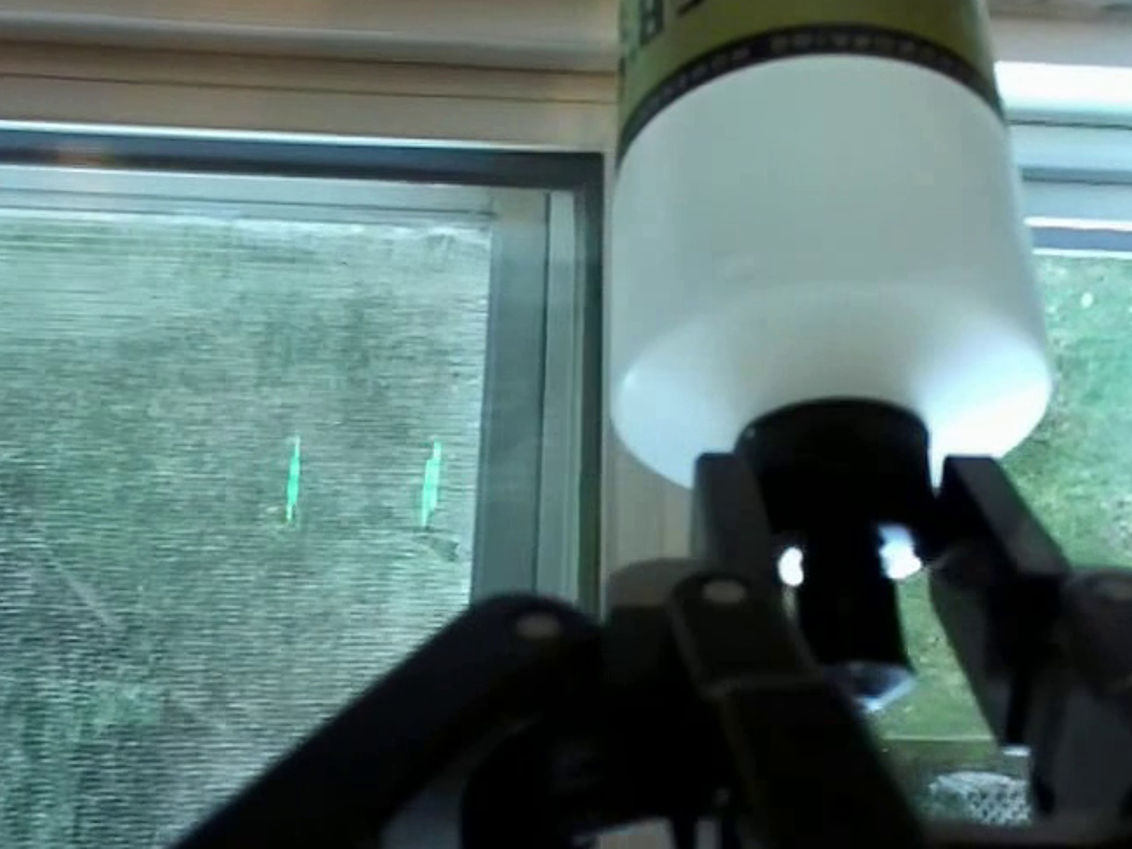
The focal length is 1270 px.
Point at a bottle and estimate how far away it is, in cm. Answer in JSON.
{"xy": [820, 259], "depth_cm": 15.6}
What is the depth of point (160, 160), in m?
0.376
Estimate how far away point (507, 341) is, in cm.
39.3
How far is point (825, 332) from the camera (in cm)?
15.8
